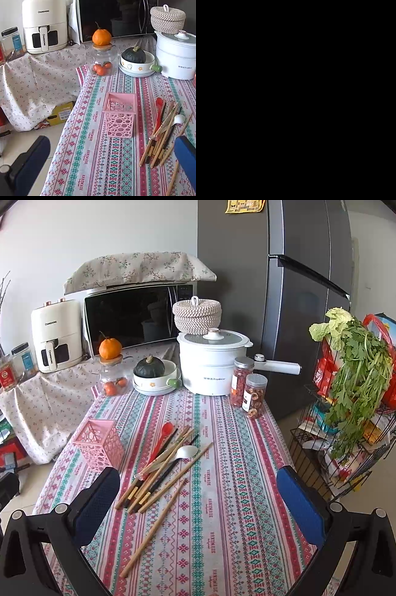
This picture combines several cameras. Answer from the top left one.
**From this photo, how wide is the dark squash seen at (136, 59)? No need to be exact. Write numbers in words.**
ten centimetres

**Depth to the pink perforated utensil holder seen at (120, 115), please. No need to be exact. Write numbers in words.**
thirty-four centimetres

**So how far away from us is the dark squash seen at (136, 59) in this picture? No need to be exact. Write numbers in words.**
fifty-eight centimetres

